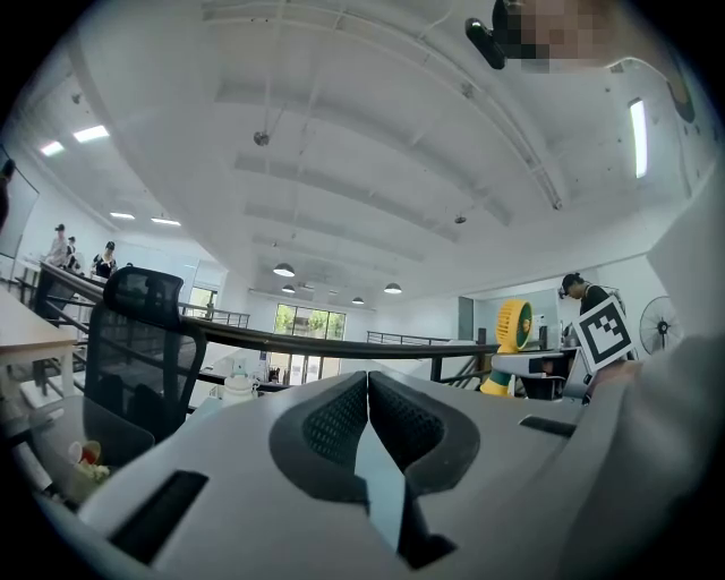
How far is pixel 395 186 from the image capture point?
2.967 metres

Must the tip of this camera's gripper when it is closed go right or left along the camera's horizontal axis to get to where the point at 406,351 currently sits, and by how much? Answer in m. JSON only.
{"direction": "right", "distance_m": 0.221}

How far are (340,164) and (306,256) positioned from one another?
3579 mm

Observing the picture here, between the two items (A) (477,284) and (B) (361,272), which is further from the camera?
(B) (361,272)

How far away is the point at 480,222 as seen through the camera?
3467 millimetres

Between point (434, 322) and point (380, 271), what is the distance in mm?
2646

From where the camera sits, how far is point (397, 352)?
84.6 centimetres

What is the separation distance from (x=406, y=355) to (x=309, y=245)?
16.192 ft

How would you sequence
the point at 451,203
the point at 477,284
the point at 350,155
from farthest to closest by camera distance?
the point at 477,284 > the point at 451,203 > the point at 350,155

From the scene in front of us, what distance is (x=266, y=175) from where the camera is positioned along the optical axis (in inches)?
100.92

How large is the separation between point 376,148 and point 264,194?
258.3 centimetres

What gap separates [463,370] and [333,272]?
533.8 cm

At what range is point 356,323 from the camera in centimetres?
686.2

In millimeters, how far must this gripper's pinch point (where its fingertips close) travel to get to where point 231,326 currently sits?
739

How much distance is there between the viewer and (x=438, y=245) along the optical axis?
15.501 ft

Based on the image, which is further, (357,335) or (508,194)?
(357,335)

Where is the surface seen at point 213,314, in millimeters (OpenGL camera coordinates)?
(-4105, -710, -3806)

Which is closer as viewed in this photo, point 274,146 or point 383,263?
point 274,146

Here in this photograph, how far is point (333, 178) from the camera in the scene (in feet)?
9.567

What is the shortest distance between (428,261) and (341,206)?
338.5 centimetres

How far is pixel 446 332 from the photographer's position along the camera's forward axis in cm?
460.1

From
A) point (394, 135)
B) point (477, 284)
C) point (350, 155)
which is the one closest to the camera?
point (394, 135)

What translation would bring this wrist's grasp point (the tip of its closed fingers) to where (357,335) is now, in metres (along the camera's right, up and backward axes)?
(-0.238, -1.855, -6.638)

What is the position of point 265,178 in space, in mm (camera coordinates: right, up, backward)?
(-1923, 2181, -2776)

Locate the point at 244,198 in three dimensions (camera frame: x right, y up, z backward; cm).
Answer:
(-280.3, 212.1, -329.4)

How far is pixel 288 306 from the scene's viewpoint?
6235 mm

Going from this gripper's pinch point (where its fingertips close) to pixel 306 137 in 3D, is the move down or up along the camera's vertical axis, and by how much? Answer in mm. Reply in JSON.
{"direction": "up", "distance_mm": 2334}
